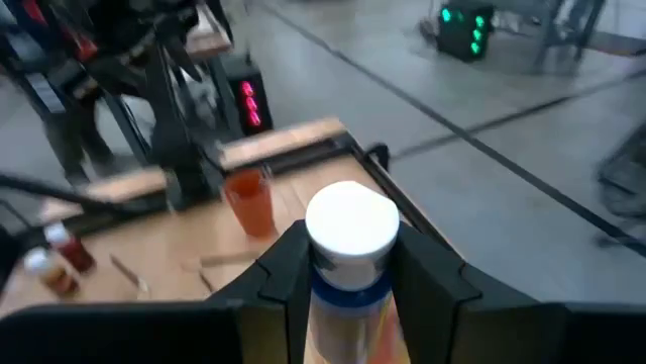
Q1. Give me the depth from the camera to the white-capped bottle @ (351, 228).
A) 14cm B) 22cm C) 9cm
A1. C

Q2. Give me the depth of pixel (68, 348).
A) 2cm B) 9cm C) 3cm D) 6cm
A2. C

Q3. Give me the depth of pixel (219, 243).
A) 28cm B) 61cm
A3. B

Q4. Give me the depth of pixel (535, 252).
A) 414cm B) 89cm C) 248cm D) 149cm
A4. D

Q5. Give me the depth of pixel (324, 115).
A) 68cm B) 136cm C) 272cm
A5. C

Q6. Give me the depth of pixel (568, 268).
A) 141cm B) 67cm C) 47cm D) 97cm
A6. A

